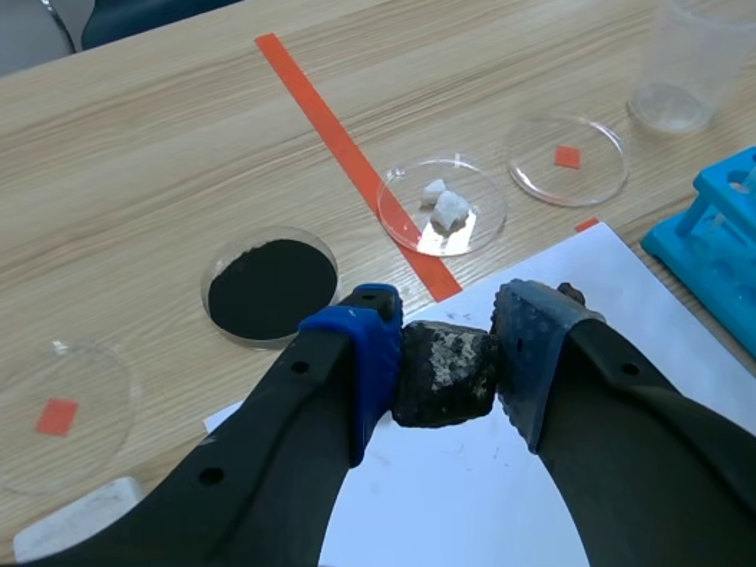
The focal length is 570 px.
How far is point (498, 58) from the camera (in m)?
0.487
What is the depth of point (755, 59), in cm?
48.6
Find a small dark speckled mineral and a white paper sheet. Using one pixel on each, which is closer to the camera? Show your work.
Small dark speckled mineral: at (449, 362), depth ~ 12.8 cm
White paper sheet: at (454, 536), depth ~ 28.7 cm
Compare the depths: 12.8 < 28.7
Closer to the camera: small dark speckled mineral
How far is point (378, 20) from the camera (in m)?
0.514
